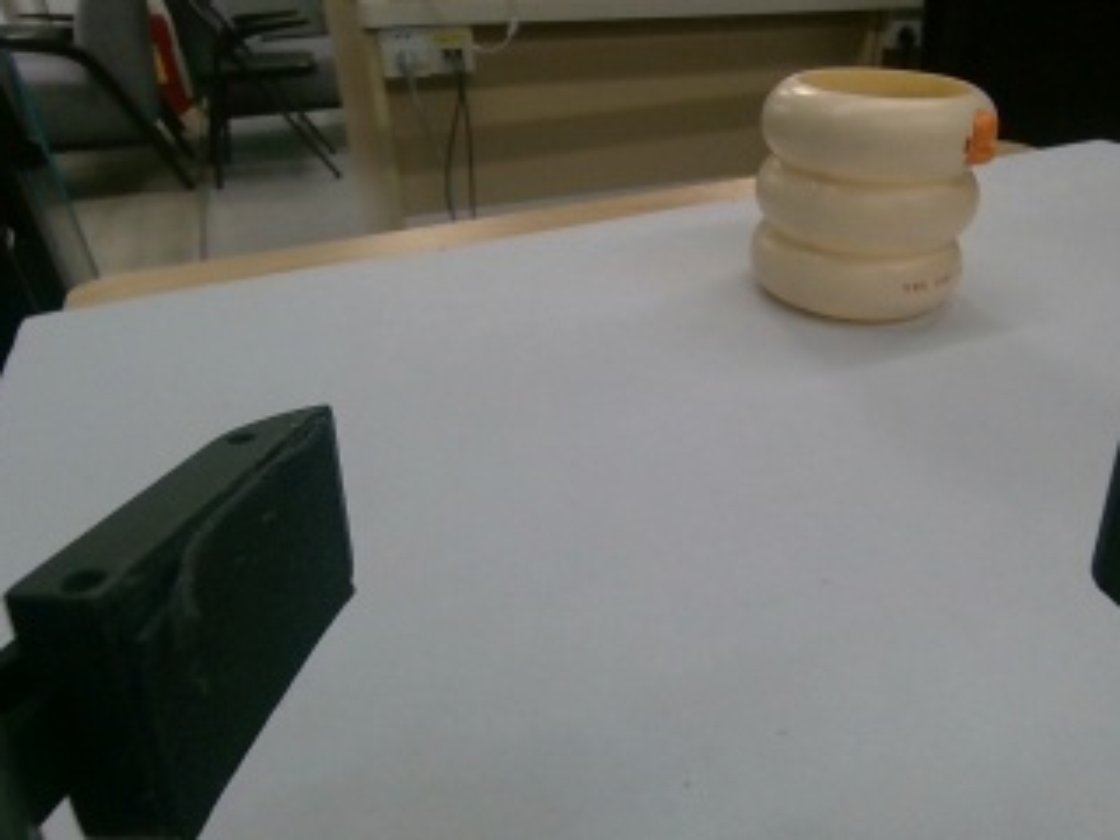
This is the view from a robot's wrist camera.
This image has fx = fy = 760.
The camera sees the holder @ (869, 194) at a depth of thirteen inches.
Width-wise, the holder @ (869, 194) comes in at four inches.
